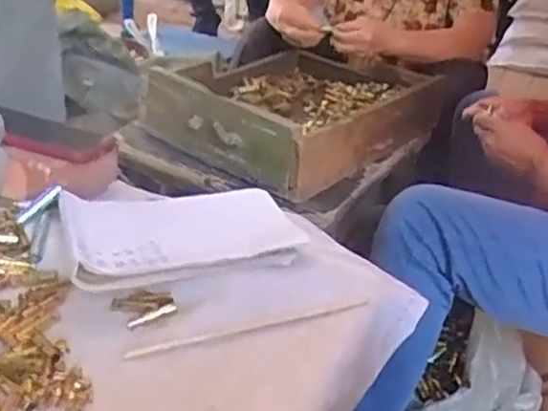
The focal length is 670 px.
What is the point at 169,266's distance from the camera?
21.92 inches

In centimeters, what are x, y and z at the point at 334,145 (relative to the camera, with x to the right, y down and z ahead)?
(9.1, -9.0, 100.9)

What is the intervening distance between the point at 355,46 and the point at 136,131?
43.2 centimetres

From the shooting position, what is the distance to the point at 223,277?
0.553 meters

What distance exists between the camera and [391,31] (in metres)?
1.227

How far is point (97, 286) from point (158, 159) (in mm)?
583

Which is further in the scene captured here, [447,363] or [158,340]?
[447,363]

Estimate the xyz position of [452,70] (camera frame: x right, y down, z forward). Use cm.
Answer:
(33.8, -25.6, 126.0)

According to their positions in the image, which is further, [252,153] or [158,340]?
[252,153]

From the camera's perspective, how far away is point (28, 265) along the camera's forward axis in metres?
0.599

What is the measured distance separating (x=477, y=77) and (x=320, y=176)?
517 millimetres

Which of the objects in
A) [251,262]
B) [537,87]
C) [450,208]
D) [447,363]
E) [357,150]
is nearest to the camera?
[251,262]

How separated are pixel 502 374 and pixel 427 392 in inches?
5.25

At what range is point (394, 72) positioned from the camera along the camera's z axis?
50.52 inches

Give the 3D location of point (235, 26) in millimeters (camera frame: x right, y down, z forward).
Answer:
(-163, -767, 2869)

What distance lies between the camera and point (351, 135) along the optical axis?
3.423 ft

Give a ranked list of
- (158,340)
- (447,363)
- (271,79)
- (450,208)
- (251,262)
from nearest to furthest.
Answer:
(158,340)
(251,262)
(450,208)
(447,363)
(271,79)

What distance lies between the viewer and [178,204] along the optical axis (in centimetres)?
65.5

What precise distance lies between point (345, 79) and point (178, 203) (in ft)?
2.604

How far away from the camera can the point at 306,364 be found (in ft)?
1.569

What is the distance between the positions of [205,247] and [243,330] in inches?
3.63

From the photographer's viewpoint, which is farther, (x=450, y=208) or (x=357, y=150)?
(x=357, y=150)

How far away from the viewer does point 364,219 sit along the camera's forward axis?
1303 millimetres
